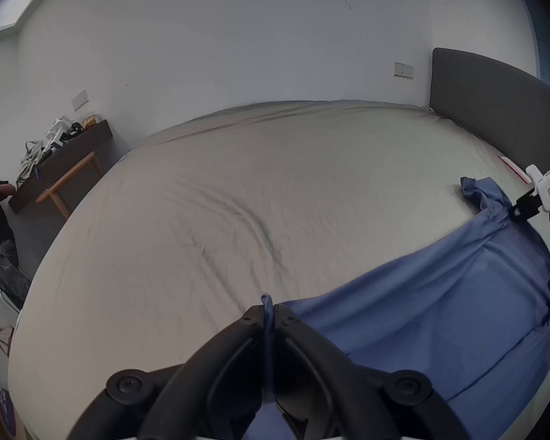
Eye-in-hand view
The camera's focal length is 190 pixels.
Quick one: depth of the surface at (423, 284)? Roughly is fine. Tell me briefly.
Around 7 inches.
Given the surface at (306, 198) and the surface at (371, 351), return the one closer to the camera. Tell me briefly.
Looks like the surface at (371, 351).
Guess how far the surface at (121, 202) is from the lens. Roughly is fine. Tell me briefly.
Approximately 17 inches.
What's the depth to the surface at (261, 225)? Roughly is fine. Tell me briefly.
About 12 inches.
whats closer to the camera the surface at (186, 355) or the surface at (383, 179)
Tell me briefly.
The surface at (186, 355) is in front.
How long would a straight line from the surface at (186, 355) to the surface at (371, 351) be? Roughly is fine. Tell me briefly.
roughly 8 inches
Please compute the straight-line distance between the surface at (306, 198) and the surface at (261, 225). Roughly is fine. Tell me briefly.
Looks like 4 inches.
